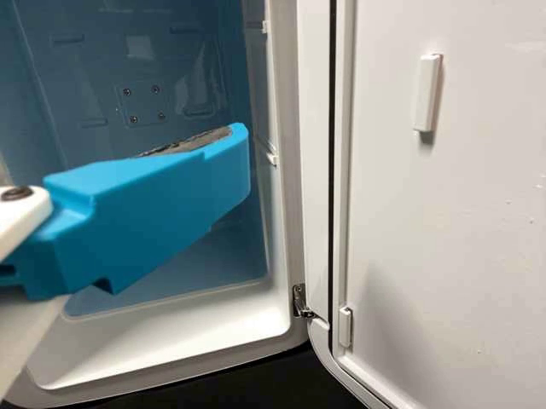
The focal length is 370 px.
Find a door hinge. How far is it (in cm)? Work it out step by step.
Location: (302, 311)
Opposite edges: (293, 285), (305, 317)
Apparent size = √((305 - 293)² + (317 - 285)²) = 34 px
True size ≈ 2.8 cm
Depth = focal length · true size / apparent size = 370 · 2.8 / 34 = 30.5 cm
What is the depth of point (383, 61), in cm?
18.9
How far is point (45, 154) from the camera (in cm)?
38.1
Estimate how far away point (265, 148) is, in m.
0.30
